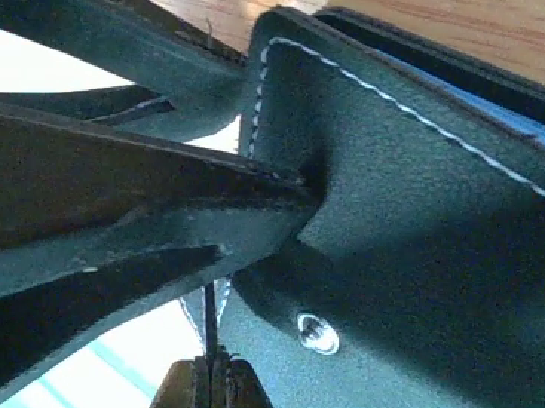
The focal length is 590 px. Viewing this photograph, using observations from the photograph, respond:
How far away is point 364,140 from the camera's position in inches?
3.10

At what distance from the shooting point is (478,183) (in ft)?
0.232

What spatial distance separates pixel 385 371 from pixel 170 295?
38 mm

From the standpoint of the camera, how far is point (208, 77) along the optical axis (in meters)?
0.096

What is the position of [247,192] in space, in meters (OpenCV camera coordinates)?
(-0.003, -0.002, 0.076)

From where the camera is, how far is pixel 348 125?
0.080 metres

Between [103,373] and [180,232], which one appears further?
[103,373]

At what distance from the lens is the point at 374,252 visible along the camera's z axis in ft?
0.286

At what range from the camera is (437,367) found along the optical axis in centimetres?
9.1

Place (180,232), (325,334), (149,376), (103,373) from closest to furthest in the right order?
(180,232), (325,334), (149,376), (103,373)

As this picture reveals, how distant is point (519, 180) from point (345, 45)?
2.6 cm

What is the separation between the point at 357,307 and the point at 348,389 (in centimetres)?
2.1

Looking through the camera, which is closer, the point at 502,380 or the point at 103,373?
the point at 502,380

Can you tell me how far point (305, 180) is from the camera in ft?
0.295

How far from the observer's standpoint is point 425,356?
3.59 inches

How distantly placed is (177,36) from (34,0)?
0.073ft

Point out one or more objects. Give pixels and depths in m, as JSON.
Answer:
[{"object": "card holder", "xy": [478, 321], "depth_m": 0.081}]

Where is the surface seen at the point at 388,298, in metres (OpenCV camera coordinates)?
(0.017, 0.014, 0.090)
